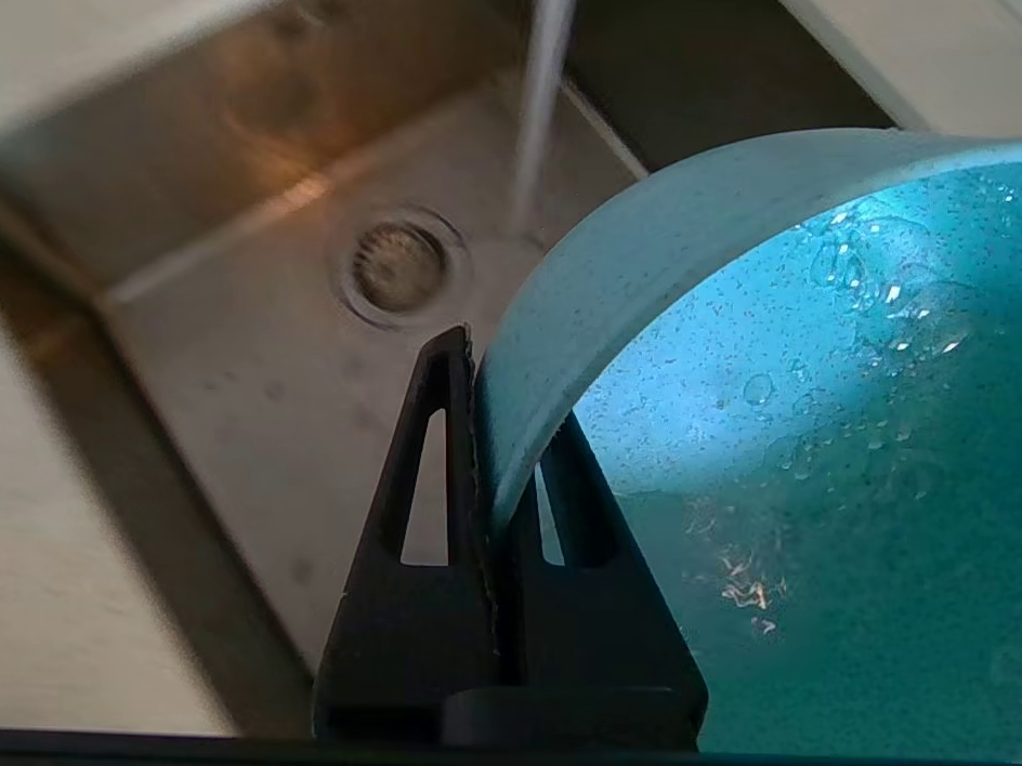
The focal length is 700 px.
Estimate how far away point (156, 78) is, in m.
0.425
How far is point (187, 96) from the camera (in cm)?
45.1
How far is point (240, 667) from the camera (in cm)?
38.7
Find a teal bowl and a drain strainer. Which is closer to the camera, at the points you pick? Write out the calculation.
Teal bowl: at (801, 326), depth: about 14.1 cm
Drain strainer: at (402, 269), depth: about 60.8 cm
Comparison: 14.1 < 60.8
Closer to the camera: teal bowl
